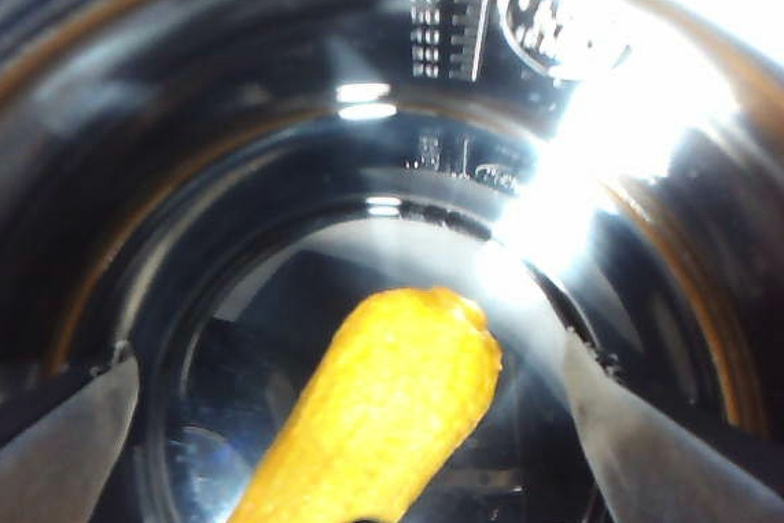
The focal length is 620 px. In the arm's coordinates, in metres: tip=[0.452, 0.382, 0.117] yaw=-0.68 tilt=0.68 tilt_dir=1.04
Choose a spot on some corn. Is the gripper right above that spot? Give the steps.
Corn: pixel (404, 380)
Spot straight below the gripper: (355, 360)
Gap right in the image ≈ 0.011 m
Gap up in the image ≈ -0.004 m
Image right, in the arm's axes = (cos(yaw), sin(yaw)) = (cos(-0.68), sin(-0.68)) = (0.778, -0.629)
Image up, in the arm's axes = (-sin(yaw), cos(yaw)) = (0.629, 0.778)
Move = gap right × image right + gap up × image up = 0.011 × (0.778, -0.629) + (-0.004) × (0.629, 0.778) = (0.006, -0.010) m
New position = tip + move = (0.452, 0.382) + (0.006, -0.010) = (0.458, 0.372) m
Length of the move = √(0.006² + (-0.010)²) = 0.012 m
Lined up (within 0.02 m)? 0.012 < 0.02, so yes
